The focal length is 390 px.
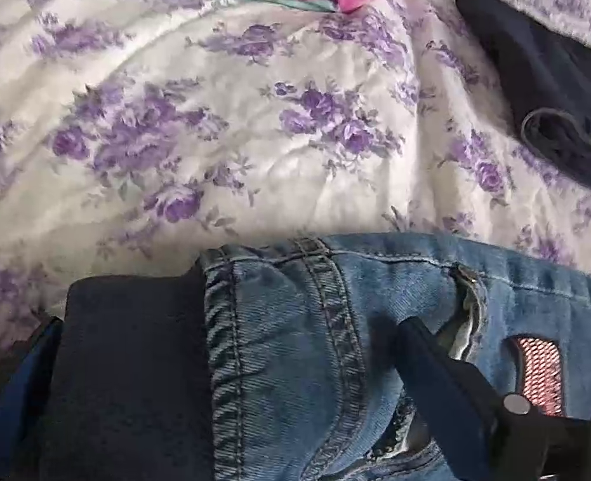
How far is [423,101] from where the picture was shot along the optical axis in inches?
8.36

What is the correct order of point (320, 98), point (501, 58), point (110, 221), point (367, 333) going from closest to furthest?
1. point (367, 333)
2. point (110, 221)
3. point (320, 98)
4. point (501, 58)

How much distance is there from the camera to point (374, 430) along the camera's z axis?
96 millimetres

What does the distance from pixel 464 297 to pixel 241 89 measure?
13.4 centimetres

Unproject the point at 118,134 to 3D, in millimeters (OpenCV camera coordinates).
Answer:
(-75, -45, 150)

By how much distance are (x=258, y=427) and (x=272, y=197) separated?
85mm

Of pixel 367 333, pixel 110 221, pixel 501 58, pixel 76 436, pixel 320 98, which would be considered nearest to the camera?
pixel 76 436

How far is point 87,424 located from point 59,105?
0.148 meters

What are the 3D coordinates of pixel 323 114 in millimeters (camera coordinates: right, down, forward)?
(14, -58, 176)

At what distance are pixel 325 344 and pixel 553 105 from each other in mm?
229

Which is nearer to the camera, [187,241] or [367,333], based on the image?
[367,333]

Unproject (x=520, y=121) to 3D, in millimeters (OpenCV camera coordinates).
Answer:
(153, -74, 221)

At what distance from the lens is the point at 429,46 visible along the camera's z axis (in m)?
0.258

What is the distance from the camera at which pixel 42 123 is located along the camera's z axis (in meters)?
0.145

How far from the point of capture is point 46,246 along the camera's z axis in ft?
0.391

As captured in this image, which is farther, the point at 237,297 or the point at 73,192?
the point at 73,192

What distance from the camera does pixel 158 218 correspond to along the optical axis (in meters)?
0.132

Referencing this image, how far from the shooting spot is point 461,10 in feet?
1.062

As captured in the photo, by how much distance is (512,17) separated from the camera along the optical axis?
28.5 centimetres

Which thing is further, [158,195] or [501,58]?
[501,58]

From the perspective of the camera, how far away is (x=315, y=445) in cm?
8.7

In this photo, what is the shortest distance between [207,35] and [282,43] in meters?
0.044

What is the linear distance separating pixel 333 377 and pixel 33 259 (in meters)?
0.108
